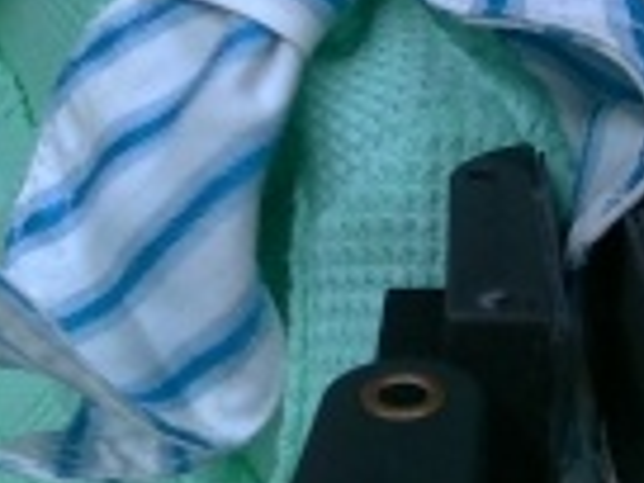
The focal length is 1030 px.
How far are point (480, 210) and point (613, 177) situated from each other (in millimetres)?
15

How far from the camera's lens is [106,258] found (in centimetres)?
9.8

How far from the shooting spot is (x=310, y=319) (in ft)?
0.333

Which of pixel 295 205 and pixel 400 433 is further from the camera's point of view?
pixel 295 205

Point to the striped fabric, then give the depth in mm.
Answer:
[248, 35], 93 mm

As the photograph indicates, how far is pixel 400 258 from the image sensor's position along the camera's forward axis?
97mm

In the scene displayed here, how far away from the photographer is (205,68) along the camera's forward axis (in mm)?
95

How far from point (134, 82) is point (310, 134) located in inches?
0.67

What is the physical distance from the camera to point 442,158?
96 millimetres

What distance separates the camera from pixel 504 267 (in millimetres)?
77

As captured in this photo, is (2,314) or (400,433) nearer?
(400,433)

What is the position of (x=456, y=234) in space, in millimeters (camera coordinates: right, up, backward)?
(11, 1, -82)

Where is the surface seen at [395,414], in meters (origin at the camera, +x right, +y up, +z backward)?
(0.005, -0.011, -0.067)

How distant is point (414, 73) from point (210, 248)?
2.5cm

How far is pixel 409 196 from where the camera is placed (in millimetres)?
97

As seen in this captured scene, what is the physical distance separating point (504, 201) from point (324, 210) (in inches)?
0.80

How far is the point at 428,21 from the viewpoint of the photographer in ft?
0.320
